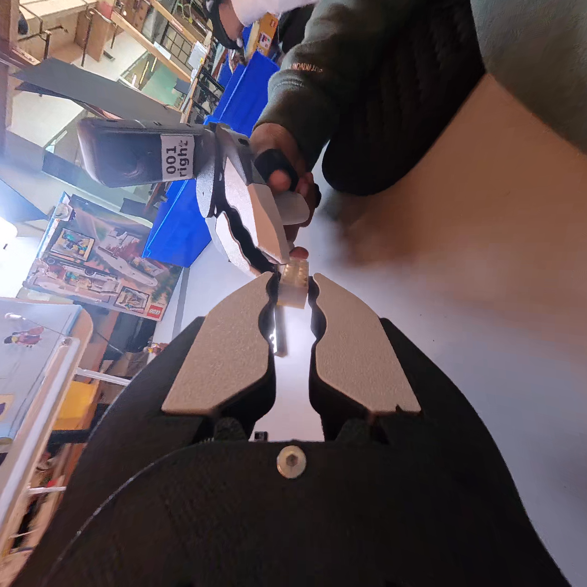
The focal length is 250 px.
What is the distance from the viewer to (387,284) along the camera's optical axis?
0.609 feet

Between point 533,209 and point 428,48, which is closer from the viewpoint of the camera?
point 533,209

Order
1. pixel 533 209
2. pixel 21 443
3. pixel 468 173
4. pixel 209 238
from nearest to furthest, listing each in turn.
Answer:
pixel 533 209 → pixel 468 173 → pixel 21 443 → pixel 209 238

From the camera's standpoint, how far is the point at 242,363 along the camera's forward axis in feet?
0.25

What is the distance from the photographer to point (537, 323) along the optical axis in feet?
0.39

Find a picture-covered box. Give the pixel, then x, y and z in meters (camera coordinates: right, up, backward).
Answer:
(95, 260), at (-0.452, 0.075, -0.562)

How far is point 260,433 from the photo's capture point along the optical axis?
228mm

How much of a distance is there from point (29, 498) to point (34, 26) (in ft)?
22.71

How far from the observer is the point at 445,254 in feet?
0.53

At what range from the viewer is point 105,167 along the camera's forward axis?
0.586 ft

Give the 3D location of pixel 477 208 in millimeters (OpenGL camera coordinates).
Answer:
(116, 54, -156)

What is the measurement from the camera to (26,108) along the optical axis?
443.6cm

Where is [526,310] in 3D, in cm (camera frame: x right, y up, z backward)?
(11.6, -0.9, -12.3)

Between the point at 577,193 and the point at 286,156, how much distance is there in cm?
18.7

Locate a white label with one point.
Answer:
[177,157]

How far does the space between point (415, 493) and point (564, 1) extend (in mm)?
185

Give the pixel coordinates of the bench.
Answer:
[465, 342]

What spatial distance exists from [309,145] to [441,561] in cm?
26.9

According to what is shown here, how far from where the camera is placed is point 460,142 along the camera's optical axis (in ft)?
0.59

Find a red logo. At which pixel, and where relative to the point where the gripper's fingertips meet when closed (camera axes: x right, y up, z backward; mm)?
(156, 311), offset (-358, -57, -499)

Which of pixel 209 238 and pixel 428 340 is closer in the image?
pixel 428 340
